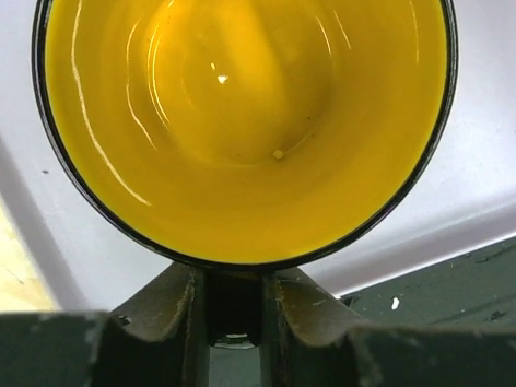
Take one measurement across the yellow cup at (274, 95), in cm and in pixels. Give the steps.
Real span ≈ 9.0 cm
Edges: (37, 95), (452, 95)
Span in pixels = 452 - 37 = 415 px
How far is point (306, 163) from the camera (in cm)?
12.6
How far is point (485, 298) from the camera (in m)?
0.202
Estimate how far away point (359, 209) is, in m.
0.099
